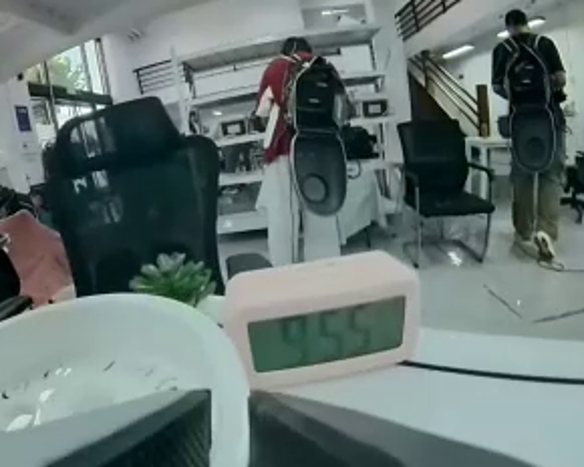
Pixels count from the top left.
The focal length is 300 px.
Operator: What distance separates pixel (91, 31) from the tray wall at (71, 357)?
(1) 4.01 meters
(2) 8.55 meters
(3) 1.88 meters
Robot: 1
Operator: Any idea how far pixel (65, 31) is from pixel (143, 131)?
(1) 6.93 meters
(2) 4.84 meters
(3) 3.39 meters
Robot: 3
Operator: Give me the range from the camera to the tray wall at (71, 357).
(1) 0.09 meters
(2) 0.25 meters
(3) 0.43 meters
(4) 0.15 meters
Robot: 4
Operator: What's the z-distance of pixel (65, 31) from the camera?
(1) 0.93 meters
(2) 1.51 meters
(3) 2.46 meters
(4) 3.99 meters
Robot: 3
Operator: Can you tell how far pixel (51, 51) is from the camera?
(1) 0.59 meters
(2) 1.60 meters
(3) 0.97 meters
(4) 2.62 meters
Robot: 4
